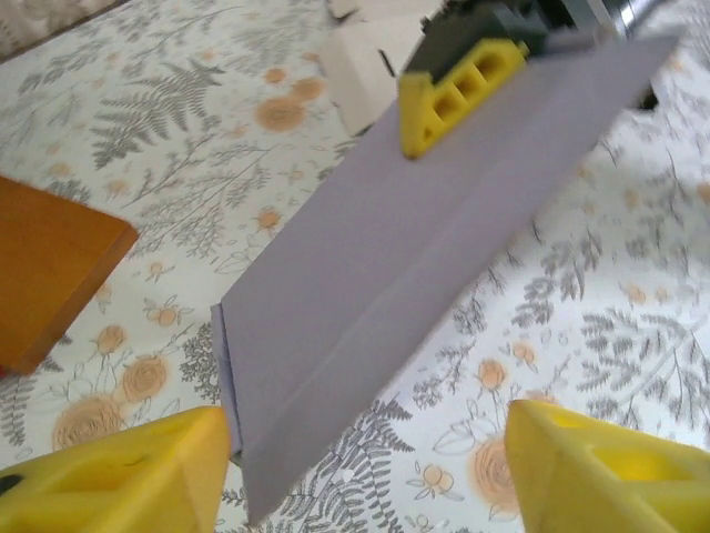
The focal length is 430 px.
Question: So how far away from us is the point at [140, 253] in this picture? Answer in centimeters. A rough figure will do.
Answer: 32 centimeters.

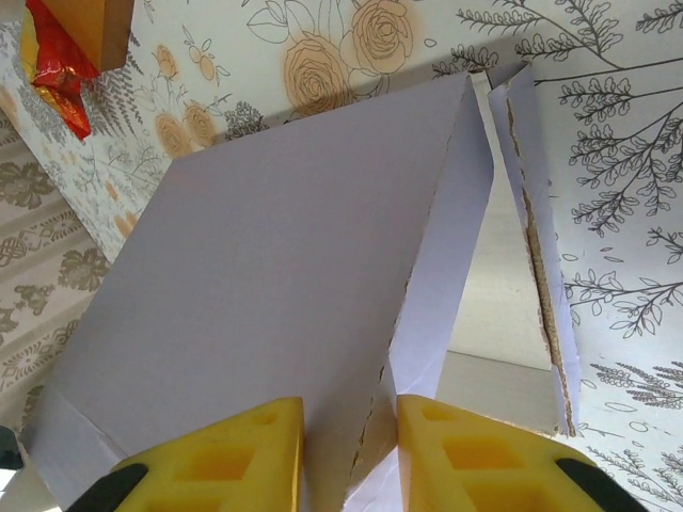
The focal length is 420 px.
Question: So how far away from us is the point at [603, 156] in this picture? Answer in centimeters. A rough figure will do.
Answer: 13 centimeters.

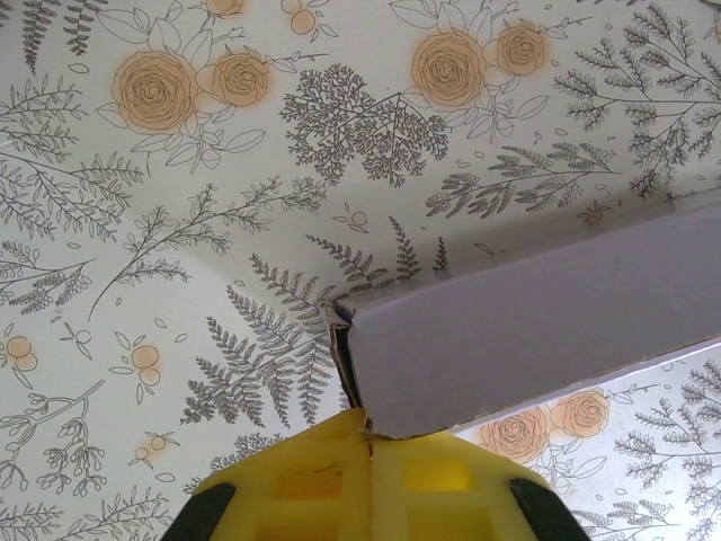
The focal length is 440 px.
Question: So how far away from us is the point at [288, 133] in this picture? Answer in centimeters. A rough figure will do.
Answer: 22 centimeters.

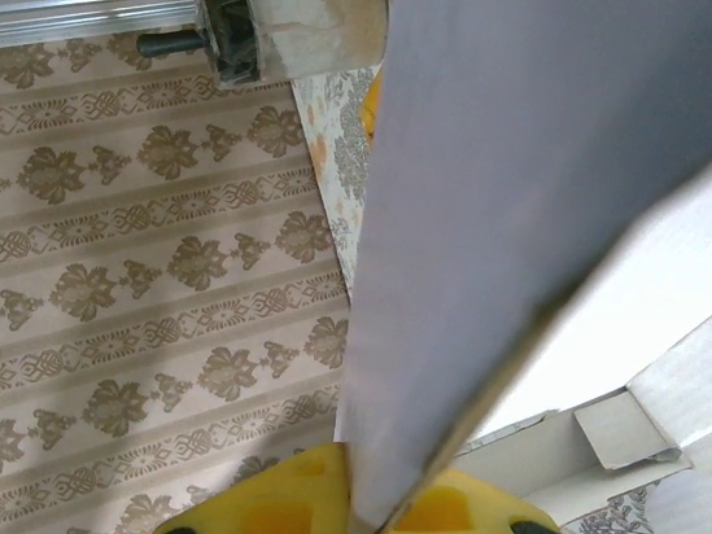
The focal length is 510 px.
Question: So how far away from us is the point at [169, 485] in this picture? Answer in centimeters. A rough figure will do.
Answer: 59 centimeters.

